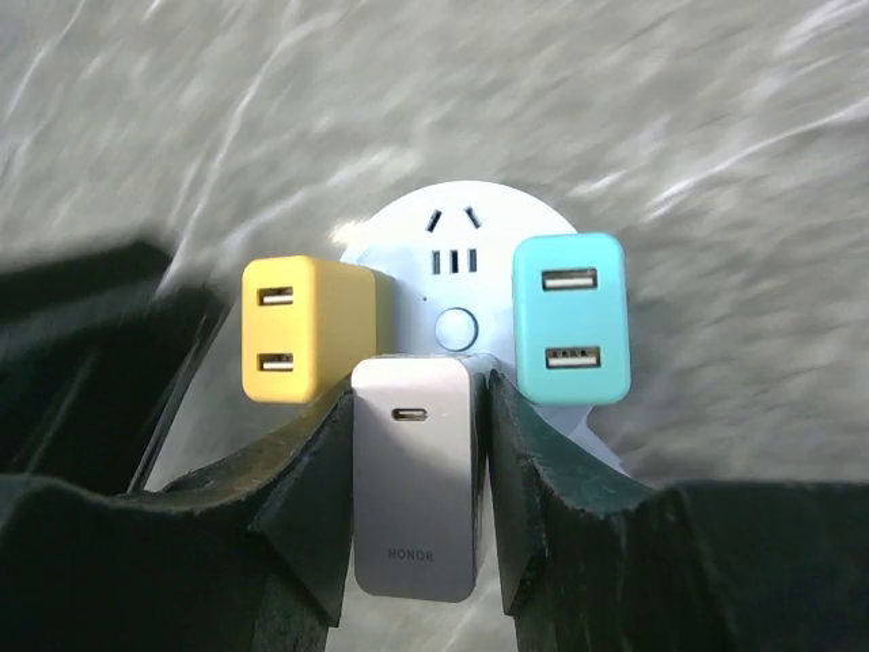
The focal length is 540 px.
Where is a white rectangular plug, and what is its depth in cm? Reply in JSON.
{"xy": [421, 406], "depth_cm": 12.1}
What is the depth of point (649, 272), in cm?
18.7
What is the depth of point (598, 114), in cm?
19.5
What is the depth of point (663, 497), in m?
0.035
